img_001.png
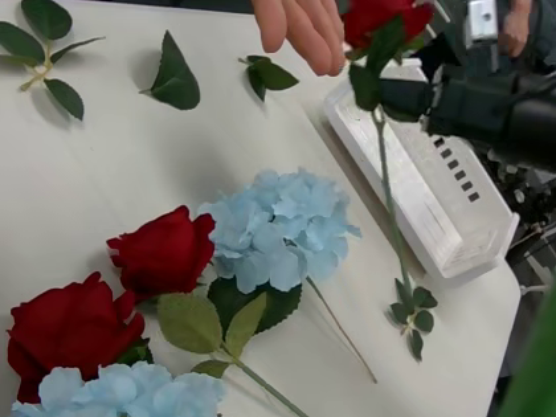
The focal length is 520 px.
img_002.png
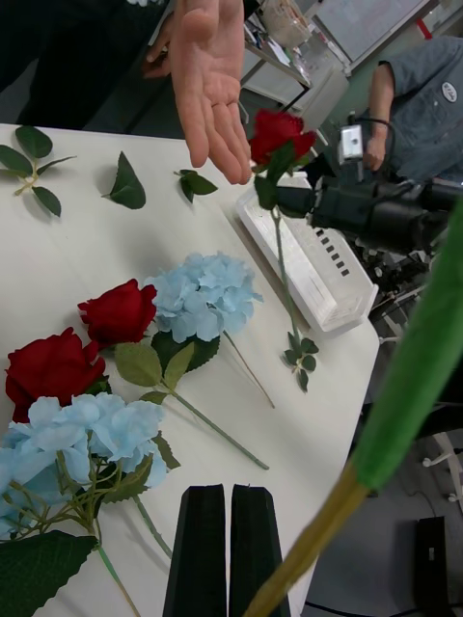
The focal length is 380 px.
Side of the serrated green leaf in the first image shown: left.
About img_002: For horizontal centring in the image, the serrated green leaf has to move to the right.
